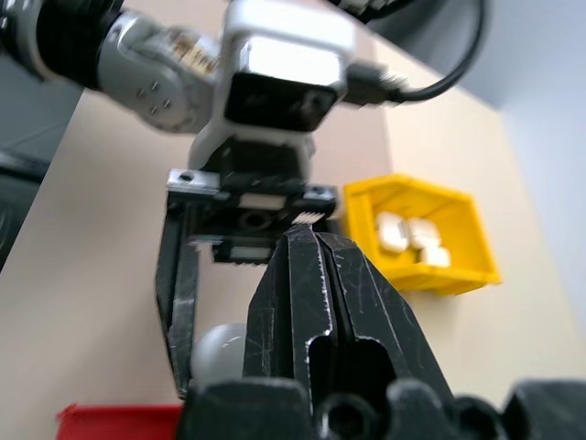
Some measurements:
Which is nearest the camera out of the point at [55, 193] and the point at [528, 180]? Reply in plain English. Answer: That's the point at [55, 193].
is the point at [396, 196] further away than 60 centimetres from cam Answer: no
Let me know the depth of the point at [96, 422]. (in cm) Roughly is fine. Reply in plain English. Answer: That's 23 centimetres.
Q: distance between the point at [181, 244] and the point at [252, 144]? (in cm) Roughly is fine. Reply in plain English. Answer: Estimated: 5 centimetres.
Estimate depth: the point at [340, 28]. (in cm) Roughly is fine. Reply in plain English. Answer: Looks like 13 centimetres.
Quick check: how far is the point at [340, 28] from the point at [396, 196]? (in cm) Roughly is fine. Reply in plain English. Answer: 31 centimetres or so.
